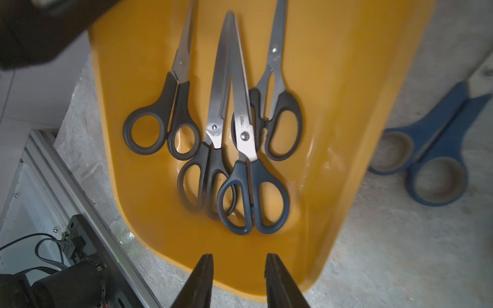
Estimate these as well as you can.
How far across, left or right, is the black-handled scissors near (173, 94) from the jaws?
left: 63mm

How far across, left or right, is the black scissors near (209, 156) from the jaws?
left: 32mm

In the direction the gripper is pointing, how far off is the black scissors near (209, 156)?
89mm

